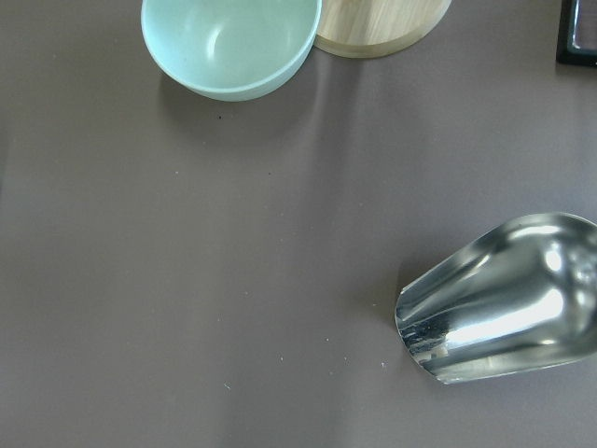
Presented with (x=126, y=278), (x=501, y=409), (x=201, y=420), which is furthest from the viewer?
(x=126, y=278)

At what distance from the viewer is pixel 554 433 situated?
0.302 m

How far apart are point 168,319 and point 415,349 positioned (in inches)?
7.59

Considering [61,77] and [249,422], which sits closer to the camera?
[249,422]

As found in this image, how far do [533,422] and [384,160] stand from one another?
0.219 metres

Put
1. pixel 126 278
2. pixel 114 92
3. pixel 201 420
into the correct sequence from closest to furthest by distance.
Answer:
pixel 201 420 → pixel 126 278 → pixel 114 92

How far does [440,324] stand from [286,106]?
21.0 centimetres

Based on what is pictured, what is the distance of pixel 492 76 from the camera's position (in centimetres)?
34.5

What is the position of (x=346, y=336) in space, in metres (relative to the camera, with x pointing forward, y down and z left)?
(0.328, 0.087, -0.036)

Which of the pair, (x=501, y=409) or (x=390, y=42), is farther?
(x=390, y=42)

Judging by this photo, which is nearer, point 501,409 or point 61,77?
point 501,409

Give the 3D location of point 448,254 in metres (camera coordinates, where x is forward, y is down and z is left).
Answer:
(0.328, 0.024, -0.113)

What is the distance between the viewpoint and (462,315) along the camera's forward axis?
306mm

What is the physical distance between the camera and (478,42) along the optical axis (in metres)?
0.351

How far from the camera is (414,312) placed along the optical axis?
317 millimetres

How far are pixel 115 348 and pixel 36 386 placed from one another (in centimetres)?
7.3

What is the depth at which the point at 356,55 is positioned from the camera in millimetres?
359

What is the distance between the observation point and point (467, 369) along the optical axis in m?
0.305

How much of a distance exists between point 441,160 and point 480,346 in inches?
5.60

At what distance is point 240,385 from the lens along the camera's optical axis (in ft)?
1.087

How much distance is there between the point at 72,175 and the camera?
374mm

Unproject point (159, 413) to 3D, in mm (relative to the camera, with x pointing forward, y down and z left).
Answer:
(335, 149, 109)

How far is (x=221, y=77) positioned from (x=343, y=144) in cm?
11.7
